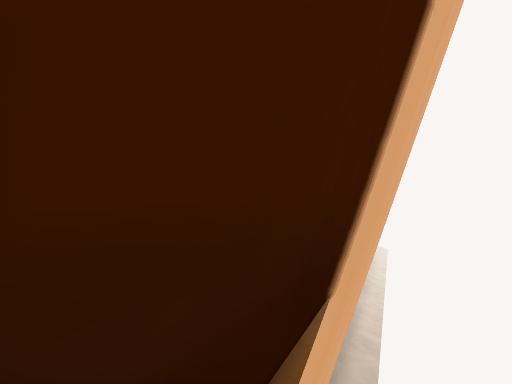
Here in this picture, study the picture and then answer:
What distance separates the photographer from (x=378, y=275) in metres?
2.71

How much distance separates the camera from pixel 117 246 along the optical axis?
0.683ft

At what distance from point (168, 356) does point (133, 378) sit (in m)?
0.05

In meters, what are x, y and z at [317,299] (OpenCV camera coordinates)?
(0.165, 0.289, 1.311)

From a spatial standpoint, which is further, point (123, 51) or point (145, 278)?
point (145, 278)

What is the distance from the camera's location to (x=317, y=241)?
0.88 m

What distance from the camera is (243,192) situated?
0.35m

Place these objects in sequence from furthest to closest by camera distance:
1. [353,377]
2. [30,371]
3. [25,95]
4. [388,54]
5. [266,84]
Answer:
[353,377], [388,54], [266,84], [30,371], [25,95]

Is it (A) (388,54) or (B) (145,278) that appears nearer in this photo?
(B) (145,278)

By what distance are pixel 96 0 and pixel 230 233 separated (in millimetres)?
230

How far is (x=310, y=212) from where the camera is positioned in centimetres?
68.5

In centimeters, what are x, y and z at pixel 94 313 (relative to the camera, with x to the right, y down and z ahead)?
(-6.9, 5.2, 20.9)

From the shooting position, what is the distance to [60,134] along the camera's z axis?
152mm

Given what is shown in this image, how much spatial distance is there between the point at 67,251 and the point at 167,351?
0.525 feet

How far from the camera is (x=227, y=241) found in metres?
0.36

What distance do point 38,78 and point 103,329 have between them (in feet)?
0.42

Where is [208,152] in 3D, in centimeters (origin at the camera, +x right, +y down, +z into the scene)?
(-2.6, -2.2, 26.8)

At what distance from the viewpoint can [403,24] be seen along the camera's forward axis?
3.390ft

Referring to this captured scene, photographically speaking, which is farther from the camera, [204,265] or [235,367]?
[235,367]

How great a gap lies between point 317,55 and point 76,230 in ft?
1.00

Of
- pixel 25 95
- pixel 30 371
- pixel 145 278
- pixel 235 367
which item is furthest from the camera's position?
pixel 235 367

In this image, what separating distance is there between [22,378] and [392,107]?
154.7 cm

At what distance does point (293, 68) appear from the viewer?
0.37m
